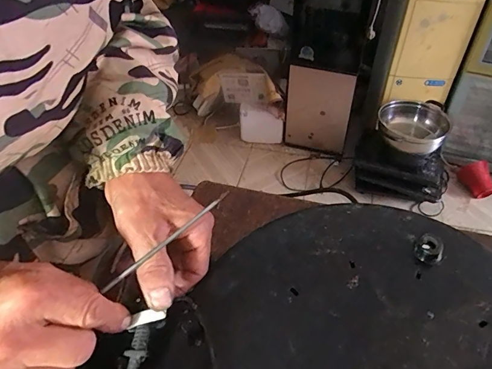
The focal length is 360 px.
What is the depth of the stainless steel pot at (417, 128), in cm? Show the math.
Edge pixels: (376, 126), (450, 126)
True size ~ 27.3 cm
Size in pixels = 450 - 376 = 74 px
Distance = focal length * true size / size in pixels = 360 * 27.3 / 74 = 132.8 cm
